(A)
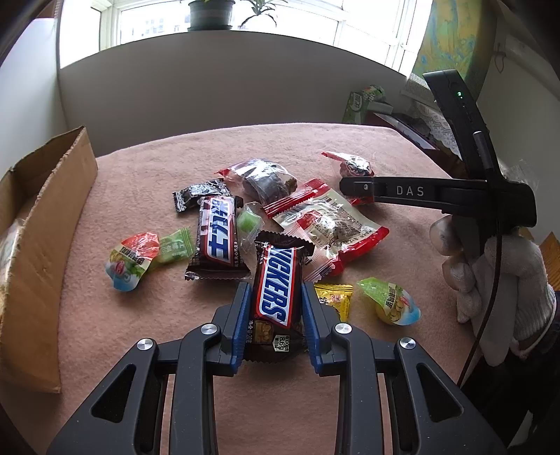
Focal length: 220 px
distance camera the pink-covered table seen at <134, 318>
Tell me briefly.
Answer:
It's about 10.5 cm away.
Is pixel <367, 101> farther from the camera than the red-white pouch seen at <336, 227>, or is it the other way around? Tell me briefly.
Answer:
My answer is pixel <367, 101>.
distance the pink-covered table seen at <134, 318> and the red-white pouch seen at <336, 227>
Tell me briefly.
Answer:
It comes to 15.7 cm.
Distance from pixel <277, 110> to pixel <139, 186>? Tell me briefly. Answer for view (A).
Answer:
About 69.1 cm, straight-line.
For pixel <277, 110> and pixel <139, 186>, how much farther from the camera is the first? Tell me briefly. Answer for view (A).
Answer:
About 53.6 cm further away.
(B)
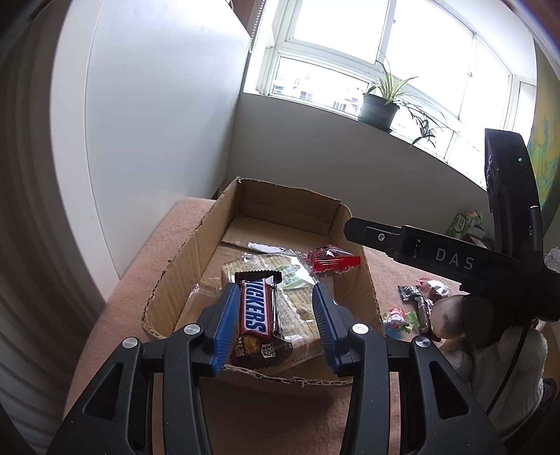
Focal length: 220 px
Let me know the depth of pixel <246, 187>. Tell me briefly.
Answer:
Estimated at 31.1 cm.
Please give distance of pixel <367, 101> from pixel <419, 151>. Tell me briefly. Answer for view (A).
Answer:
Roughly 51.0 cm in a straight line.
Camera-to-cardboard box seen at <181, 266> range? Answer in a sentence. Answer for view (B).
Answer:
The camera is 16.4 cm from the cardboard box seen at <181, 266>.
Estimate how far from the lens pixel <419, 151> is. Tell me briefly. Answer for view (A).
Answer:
36.6 cm from the camera.
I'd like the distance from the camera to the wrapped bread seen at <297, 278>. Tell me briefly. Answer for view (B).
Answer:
I'd say 19.8 cm.
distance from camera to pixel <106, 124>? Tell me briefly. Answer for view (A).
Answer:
Maybe 45.0 cm.
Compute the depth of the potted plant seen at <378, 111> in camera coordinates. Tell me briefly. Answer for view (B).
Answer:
Depth: 61.3 cm.
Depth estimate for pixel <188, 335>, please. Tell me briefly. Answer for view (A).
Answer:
Looks like 7.1 cm.
